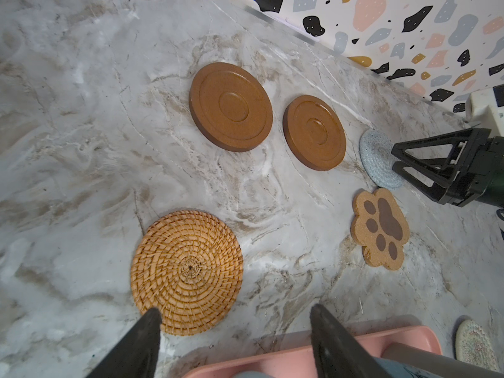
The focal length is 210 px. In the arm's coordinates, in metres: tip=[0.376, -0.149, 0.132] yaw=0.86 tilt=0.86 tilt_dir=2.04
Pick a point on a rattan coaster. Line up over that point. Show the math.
Rattan coaster: pixel (186, 268)
Spot straight below the gripper: (184, 292)
Offset right in the picture ≈ 0.000 m
Offset up in the picture ≈ 0.020 m
Picture right, in the arm's axes = (cos(yaw), sin(yaw)) = (cos(0.86), sin(0.86)) = (0.652, 0.758)
Picture up, in the arm's axes = (-sin(yaw), cos(yaw)) = (-0.758, 0.652)
Move = offset right · picture right + offset up · picture up = 0.000 · (0.652, 0.758) + 0.020 · (-0.758, 0.652) = (-0.015, 0.013) m
New position = tip + move = (0.376, -0.149) + (-0.015, 0.013) = (0.361, -0.136) m
Length of the move = √((-0.015)² + 0.013²) = 0.01985 m
Lined up to begin with (within 0.02 m)? 0.01985 < 0.02, so yes
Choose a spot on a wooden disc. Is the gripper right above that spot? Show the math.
Wooden disc: pixel (229, 101)
Spot straight below the gripper: (184, 292)
Offset right in the picture ≈ 0.039 m
Offset up in the picture ≈ 0.203 m
Picture right, in the arm's axes = (cos(yaw), sin(yaw)) = (cos(0.86), sin(0.86)) = (0.652, 0.758)
Picture up, in the arm's axes = (-sin(yaw), cos(yaw)) = (-0.758, 0.652)
Move = offset right · picture right + offset up · picture up = 0.039 · (0.652, 0.758) + 0.203 · (-0.758, 0.652) = (-0.128, 0.162) m
New position = tip + move = (0.376, -0.149) + (-0.128, 0.162) = (0.248, 0.013) m
Length of the move = √((-0.128)² + 0.162²) = 0.206 m
Lined up (within 0.02 m)? 0.206 ≥ 0.02, so no
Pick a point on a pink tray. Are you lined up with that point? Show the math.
Pink tray: pixel (285, 364)
Spot straight below the gripper: (184, 292)
Offset right in the picture ≈ 0.110 m
Offset up in the picture ≈ -0.069 m
Picture right, in the arm's axes = (cos(yaw), sin(yaw)) = (cos(0.86), sin(0.86)) = (0.652, 0.758)
Picture up, in the arm's axes = (-sin(yaw), cos(yaw)) = (-0.758, 0.652)
Move = offset right · picture right + offset up · picture up = 0.110 · (0.652, 0.758) + (-0.069) · (-0.758, 0.652) = (0.124, 0.038) m
New position = tip + move = (0.376, -0.149) + (0.124, 0.038) = (0.500, -0.111) m
Length of the move = √(0.124² + 0.038²) = 0.130 m
Lined up (within 0.02 m)? 0.130 ≥ 0.02, so no
